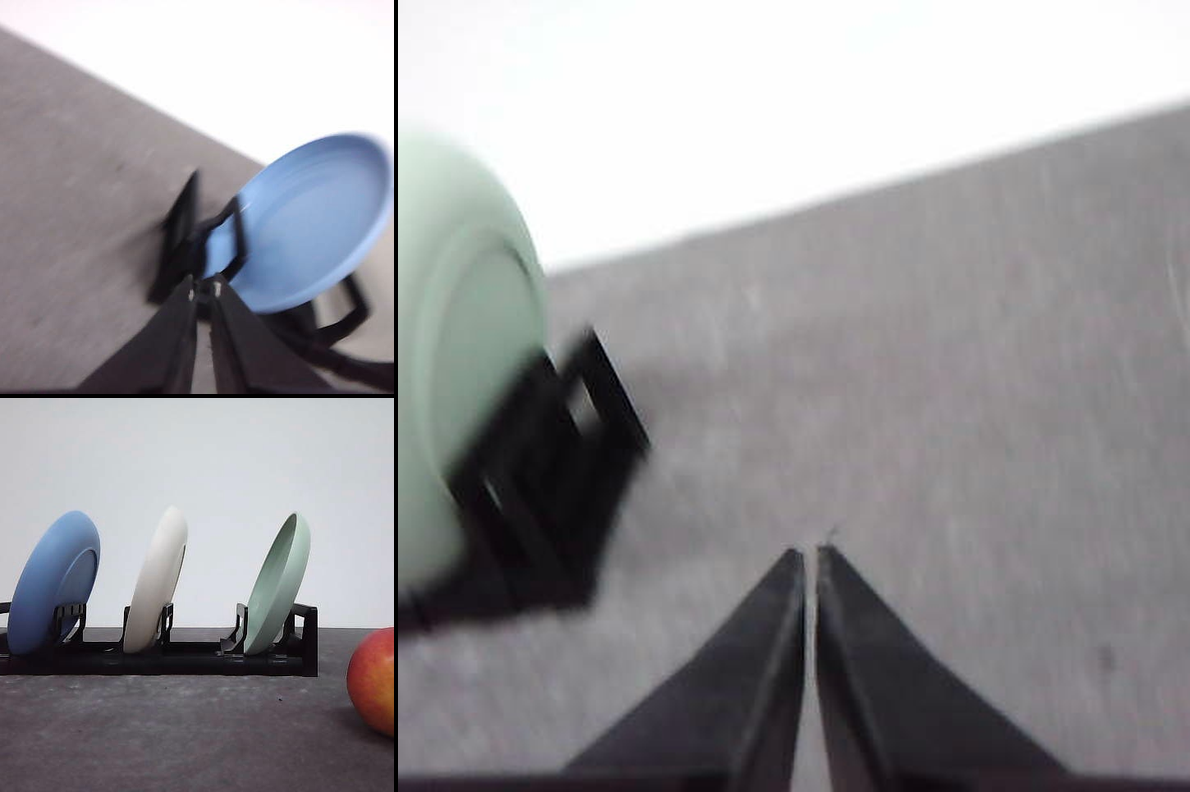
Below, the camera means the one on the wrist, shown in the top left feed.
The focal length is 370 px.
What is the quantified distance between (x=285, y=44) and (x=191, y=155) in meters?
0.267

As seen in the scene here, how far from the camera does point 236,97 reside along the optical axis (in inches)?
28.12

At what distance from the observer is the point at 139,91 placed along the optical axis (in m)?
0.714

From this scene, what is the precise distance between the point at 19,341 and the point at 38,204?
14.1cm

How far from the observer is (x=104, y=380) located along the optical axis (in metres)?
0.071

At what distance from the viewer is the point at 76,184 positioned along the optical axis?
0.403 meters

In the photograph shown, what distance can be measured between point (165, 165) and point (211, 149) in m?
0.161

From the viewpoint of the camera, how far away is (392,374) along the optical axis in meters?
0.380

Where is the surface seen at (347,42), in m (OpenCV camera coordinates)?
(0.267, -0.273, 0.660)

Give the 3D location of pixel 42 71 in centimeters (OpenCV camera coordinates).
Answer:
(-24.2, -19.7, 59.6)

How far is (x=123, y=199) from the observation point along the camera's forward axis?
42.1 centimetres

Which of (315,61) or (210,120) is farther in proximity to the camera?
(210,120)

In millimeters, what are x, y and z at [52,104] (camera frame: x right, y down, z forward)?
(-201, -129, 525)

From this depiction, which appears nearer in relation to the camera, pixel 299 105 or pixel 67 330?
pixel 67 330

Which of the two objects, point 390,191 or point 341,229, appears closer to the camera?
point 390,191

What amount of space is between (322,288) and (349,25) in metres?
0.550

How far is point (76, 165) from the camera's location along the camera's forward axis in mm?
430

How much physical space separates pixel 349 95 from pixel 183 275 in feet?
1.830

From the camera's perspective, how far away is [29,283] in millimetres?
279

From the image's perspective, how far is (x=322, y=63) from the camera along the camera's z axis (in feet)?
2.225

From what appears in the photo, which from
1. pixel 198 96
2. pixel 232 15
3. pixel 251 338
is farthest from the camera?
pixel 198 96

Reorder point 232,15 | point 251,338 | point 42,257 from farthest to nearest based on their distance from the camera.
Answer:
1. point 232,15
2. point 42,257
3. point 251,338

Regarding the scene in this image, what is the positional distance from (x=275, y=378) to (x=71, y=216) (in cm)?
31.6
